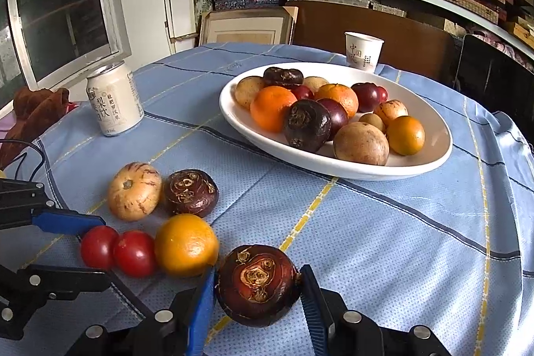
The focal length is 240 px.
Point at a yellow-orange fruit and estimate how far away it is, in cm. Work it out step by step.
Location: (186, 245)
Edge pixels: (186, 213), (186, 276)
Span in the image = 276 - 213 = 63 px
Physical span ≈ 3.5 cm
Distance = focal length × physical span / span in the image = 240 × 3.5 / 63 = 13.3 cm
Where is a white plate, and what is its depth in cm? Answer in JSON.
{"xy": [336, 172], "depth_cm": 16.3}
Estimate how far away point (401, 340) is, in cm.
6.7
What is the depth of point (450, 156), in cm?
21.7
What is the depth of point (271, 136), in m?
0.210
